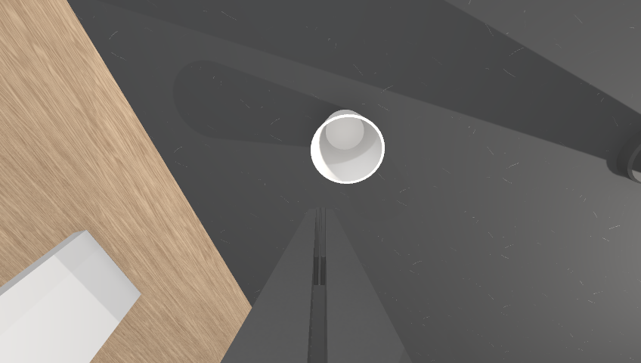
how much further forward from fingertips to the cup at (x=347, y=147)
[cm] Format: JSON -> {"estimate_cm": 26.9}
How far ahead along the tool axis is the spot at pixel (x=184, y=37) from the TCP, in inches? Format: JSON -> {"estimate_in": 11.1}
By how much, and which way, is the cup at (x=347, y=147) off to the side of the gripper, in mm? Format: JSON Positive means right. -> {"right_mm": 36}
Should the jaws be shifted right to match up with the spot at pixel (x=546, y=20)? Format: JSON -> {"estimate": true}
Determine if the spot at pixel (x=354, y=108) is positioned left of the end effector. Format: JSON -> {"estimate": false}
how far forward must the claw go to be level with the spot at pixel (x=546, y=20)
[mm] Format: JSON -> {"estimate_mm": 270}
